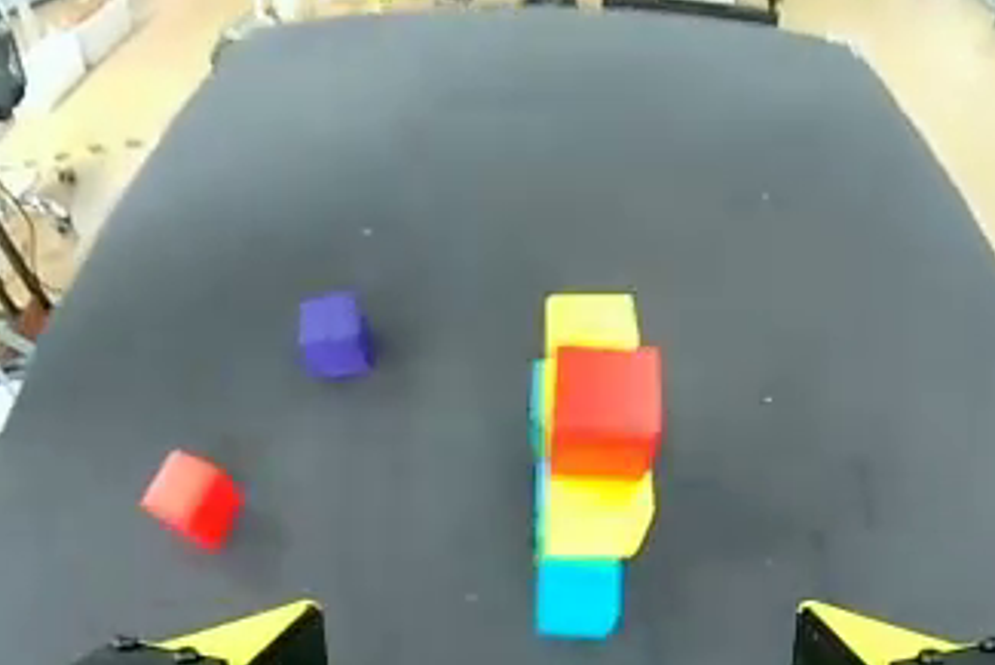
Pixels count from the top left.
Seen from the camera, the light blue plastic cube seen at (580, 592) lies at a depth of 23.2cm.
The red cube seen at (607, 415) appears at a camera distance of 17.6cm.
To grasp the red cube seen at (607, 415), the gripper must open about 2.8cm.
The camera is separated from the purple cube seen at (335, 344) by 29.9cm.
